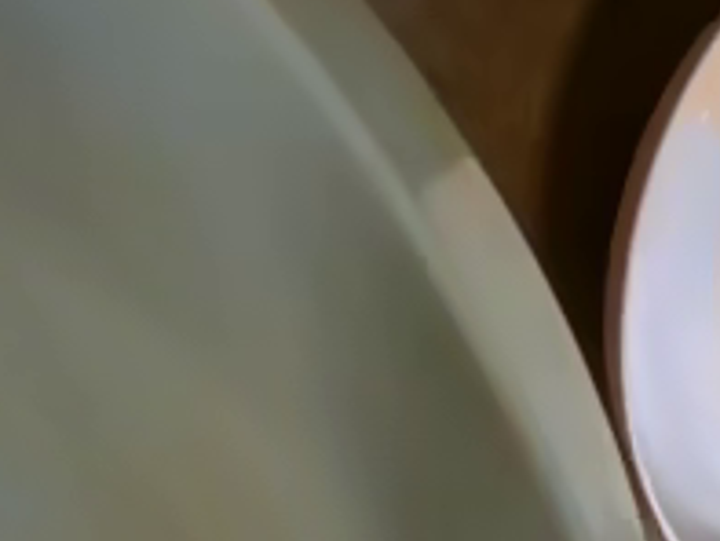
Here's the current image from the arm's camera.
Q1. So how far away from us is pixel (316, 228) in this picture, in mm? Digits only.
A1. 111

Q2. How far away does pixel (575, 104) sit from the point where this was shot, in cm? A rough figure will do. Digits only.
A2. 25

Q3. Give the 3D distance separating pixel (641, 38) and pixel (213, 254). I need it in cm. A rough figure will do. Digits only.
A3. 16

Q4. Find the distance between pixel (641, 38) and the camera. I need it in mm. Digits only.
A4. 256

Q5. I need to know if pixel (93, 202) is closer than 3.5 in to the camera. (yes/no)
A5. No

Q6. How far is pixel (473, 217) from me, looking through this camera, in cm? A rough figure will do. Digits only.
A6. 10

